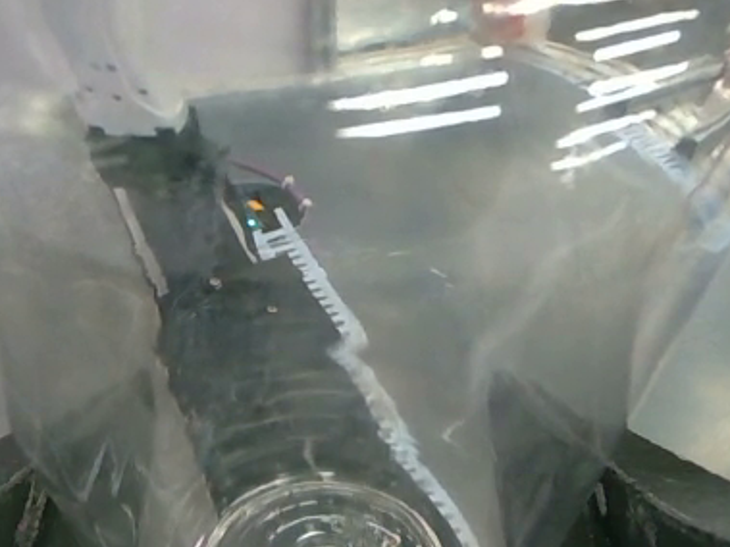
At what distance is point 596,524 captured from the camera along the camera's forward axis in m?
0.089

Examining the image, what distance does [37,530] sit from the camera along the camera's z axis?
0.082 meters

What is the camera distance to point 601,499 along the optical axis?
0.089m

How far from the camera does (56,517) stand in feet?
0.285
